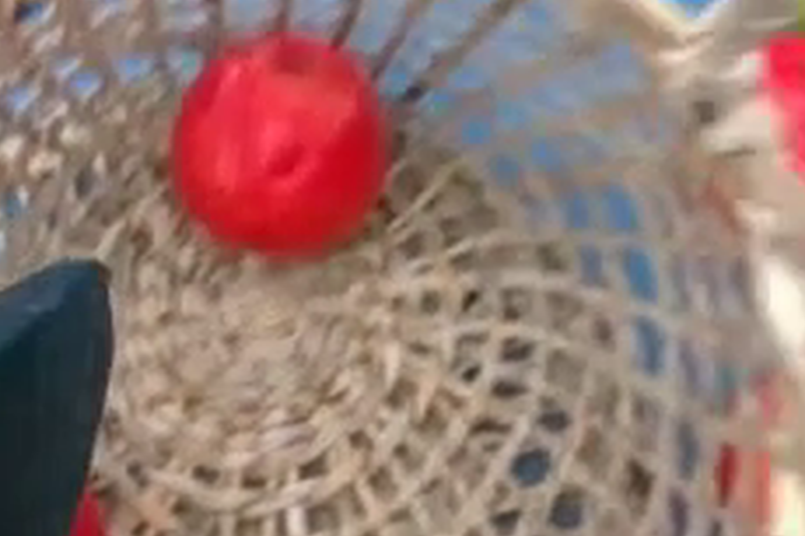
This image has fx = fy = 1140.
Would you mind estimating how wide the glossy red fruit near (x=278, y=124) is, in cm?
Probably around 7.3 centimetres.
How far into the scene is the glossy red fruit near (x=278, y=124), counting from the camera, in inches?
I'd say 15.3 inches.
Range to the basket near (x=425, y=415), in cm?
Looks like 41.3 centimetres.
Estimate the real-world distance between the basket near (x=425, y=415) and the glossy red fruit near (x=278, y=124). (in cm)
Looks like 12.0 centimetres.
